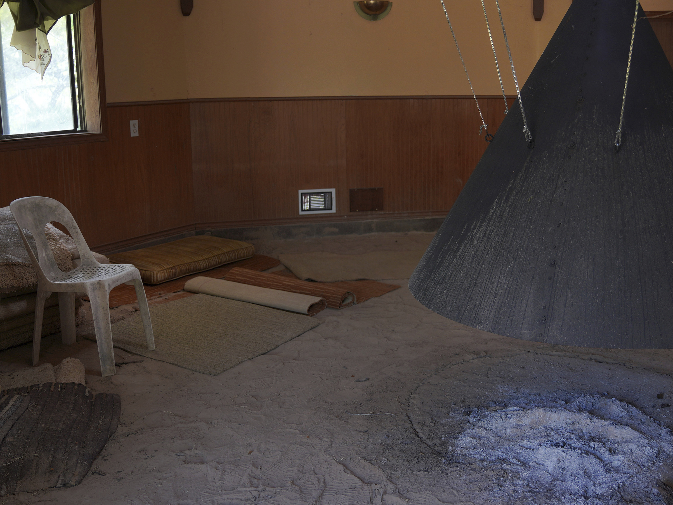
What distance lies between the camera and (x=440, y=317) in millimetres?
4395

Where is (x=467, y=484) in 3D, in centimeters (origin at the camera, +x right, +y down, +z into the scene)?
(47, 82, 263)

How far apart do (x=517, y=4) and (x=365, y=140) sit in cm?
179

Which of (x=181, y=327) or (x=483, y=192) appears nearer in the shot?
(x=483, y=192)

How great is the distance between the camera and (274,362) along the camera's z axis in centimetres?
382

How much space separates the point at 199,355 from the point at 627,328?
246 cm

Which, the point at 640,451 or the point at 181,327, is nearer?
the point at 640,451

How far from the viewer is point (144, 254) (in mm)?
5570

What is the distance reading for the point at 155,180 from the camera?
5.98 metres

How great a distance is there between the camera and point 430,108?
6425mm

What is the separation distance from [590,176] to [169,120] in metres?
4.44

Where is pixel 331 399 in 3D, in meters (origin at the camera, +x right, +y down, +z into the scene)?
(-0.02, 0.66, 3.36)

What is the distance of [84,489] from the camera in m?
2.71

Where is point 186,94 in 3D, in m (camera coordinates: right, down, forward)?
(-1.24, -1.31, 6.11)

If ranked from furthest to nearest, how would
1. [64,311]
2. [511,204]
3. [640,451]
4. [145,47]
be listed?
[145,47] → [64,311] → [640,451] → [511,204]

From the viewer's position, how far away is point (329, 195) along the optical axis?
6.49 m

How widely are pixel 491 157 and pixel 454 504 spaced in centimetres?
119

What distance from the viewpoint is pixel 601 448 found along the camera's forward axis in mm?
2796

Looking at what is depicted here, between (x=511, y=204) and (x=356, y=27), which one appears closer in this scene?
(x=511, y=204)

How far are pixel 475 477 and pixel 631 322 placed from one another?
945 millimetres

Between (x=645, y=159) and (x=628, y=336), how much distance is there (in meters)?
0.56

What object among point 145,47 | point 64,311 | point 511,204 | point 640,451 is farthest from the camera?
point 145,47

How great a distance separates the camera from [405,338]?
4.07m
